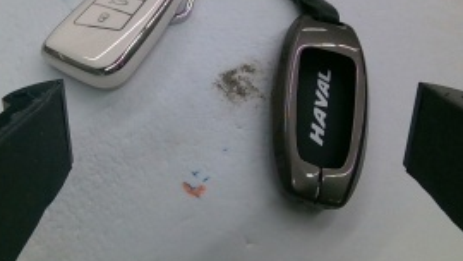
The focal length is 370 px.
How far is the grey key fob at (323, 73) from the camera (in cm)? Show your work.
Physical span ≈ 3.9 cm
Endpoints: (277, 75), (366, 72)
Span in the image = sqrt((366 - 277)^2 + (75 - 72)^2) = 89 px
Distance from the camera = focal length * physical span / span in the image = 370 * 3.9 / 89 = 16.2 cm
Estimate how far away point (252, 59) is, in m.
0.18
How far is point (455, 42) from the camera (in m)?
0.20
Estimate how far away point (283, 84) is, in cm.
16.2
